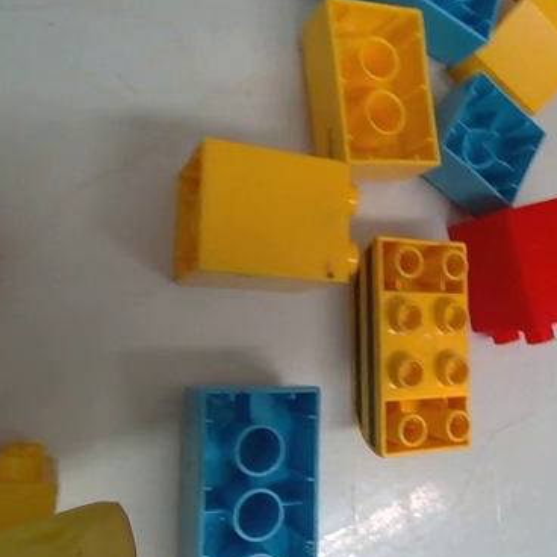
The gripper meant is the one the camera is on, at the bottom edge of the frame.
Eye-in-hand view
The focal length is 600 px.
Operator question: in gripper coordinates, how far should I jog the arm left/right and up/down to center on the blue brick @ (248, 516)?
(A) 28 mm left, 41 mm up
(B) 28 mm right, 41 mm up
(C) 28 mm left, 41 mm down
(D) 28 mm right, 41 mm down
C
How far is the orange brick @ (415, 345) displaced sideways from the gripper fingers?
16 mm right
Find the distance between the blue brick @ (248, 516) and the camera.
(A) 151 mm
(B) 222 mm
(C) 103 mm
A
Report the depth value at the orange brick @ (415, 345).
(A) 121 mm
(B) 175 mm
B
